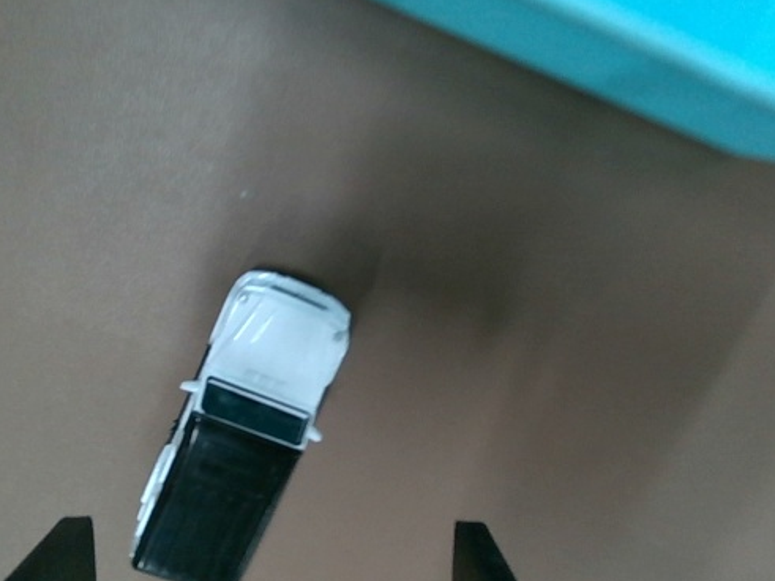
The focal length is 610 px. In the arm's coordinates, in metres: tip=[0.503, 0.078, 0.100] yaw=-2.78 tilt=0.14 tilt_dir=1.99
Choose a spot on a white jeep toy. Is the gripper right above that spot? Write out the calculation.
White jeep toy: at (261, 409)
Where the gripper would land: (286, 443)
Offset right in the image: about -0.009 m
Offset up in the image: about 0.010 m
Image right, in the arm's axes = (cos(yaw), sin(yaw)) = (cos(-2.78), sin(-2.78)) = (-0.935, -0.354)
Image up, in the arm's axes = (-sin(yaw), cos(yaw)) = (0.354, -0.935)
Move = offset right * image right + offset up * image up = -0.009 * (-0.935, -0.354) + 0.010 * (0.354, -0.935) = (0.012, -0.006) m
New position = tip + move = (0.503, 0.078) + (0.012, -0.006) = (0.515, 0.072) m
Length of the move = sqrt(0.012^2 + (-0.006)^2) = 0.013 m
Lined up (within 0.02 m)? 0.013 < 0.02, so yes
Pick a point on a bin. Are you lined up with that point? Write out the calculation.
Bin: at (569, 14)
Where the gripper would land: (286, 443)
Offset right in the image: about 0.069 m
Offset up in the image: about 0.129 m
Image right, in the arm's axes = (cos(yaw), sin(yaw)) = (cos(-2.78), sin(-2.78)) = (-0.935, -0.354)
Image up, in the arm's axes = (-sin(yaw), cos(yaw)) = (0.354, -0.935)
Move = offset right * image right + offset up * image up = 0.069 * (-0.935, -0.354) + 0.129 * (0.354, -0.935) = (-0.019, -0.145) m
New position = tip + move = (0.503, 0.078) + (-0.019, -0.145) = (0.484, -0.067) m
Length of the move = sqrt((-0.019)^2 + (-0.145)^2) = 0.146 m
Lined up (within 0.02 m)? 0.146 >= 0.02, so no
